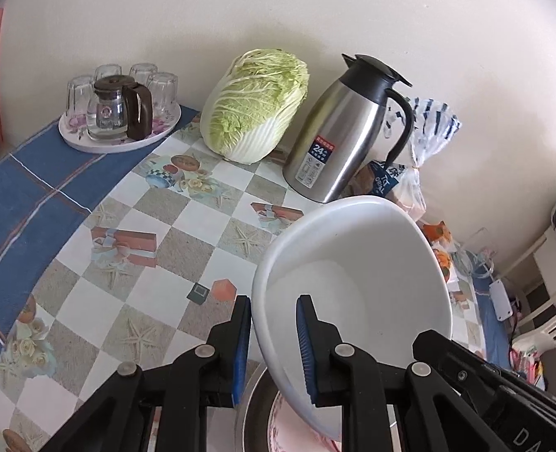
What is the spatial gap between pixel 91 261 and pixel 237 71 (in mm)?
331

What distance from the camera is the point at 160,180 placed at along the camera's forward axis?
1.184 ft

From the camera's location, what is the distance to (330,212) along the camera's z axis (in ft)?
0.39

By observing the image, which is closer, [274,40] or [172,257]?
[172,257]

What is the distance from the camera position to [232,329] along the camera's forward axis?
0.287ft

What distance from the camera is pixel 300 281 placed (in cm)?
14.0

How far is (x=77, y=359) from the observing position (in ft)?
0.56

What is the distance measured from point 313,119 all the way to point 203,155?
0.671 ft

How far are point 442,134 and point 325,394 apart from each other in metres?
0.44

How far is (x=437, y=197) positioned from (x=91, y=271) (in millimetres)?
712

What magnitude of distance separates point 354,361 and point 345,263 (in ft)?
0.27

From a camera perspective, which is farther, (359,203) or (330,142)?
(330,142)

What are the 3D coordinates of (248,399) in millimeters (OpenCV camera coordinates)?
(-23, 139, 170)

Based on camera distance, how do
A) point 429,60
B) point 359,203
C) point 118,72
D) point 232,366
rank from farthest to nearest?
point 118,72 → point 429,60 → point 359,203 → point 232,366

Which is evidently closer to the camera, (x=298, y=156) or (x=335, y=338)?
(x=335, y=338)

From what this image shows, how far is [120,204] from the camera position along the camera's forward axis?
1.005 ft

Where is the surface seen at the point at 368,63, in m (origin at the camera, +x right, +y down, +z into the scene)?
(0.137, -0.245, 0.309)

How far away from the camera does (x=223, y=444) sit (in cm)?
17.5

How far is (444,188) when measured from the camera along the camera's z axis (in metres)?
0.53

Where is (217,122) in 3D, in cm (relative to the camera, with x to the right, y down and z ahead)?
(-9.3, -16.2, 36.6)

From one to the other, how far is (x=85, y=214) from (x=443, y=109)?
1.893 ft

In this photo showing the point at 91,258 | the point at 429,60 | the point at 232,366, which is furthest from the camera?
the point at 429,60

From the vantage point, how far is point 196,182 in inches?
15.30
